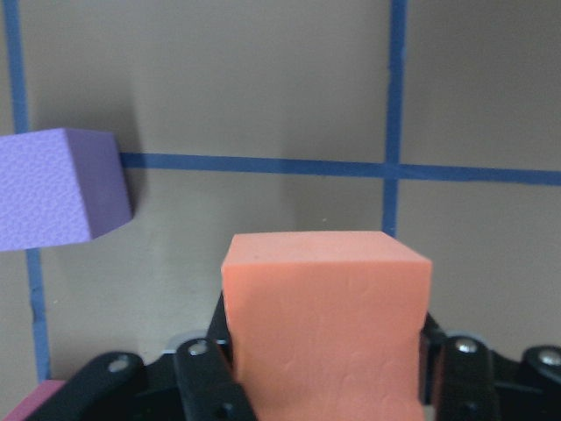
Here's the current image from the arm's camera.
**Camera distance of the spot at <110, 260>?**
280 mm.

**Which of the spot at <401, 365> and the spot at <273, 38> is the camera farther from?**
The spot at <273, 38>.

**Tell me the distance from the viewpoint to the spot at <31, 62>.**
258 mm.

**Distance of the spot at <1, 281> from the lens?**
283 mm.

**please estimate depth for the spot at <183, 54>**
257 mm.

**From the camera, how far is the spot at <98, 296>?**
284 mm.

**How long would a straight line from the spot at <273, 38> to the spot at <98, 296> be?**
209 mm.

